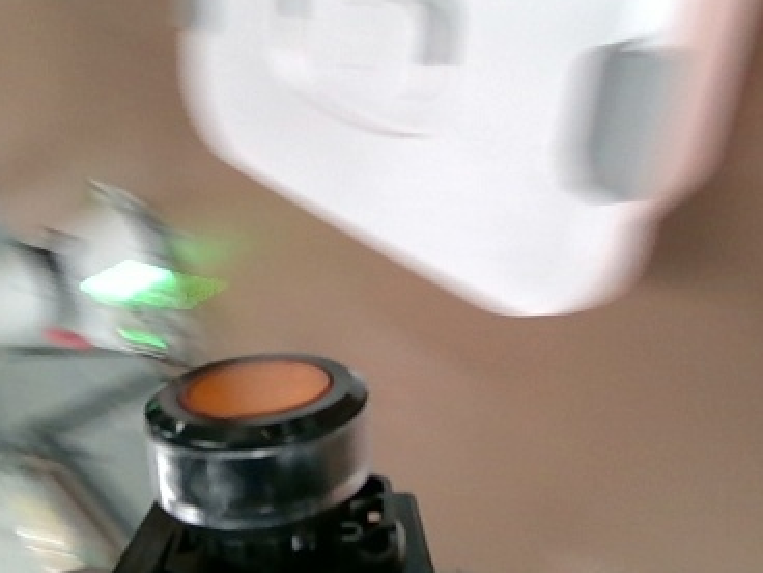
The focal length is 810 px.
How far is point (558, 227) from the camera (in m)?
0.383
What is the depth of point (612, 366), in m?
0.578
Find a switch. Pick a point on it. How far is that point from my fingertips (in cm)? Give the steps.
Where the fingertips would meet: at (292, 538), depth: about 16.4 cm
Switch: at (256, 434), depth: about 12.5 cm
Forward = object depth - fingertip depth = 12.5 - 16.4 = -3.9 cm
Right of the fingertips: about -0.3 cm
Down from the fingertips: about -3.0 cm
Distance = sqrt(forward^2 + right^2 + down^2) = sqrt((-3.9)^2 + (-0.3)^2 + (-3.0)^2) = 4.9 cm
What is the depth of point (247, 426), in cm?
12.8
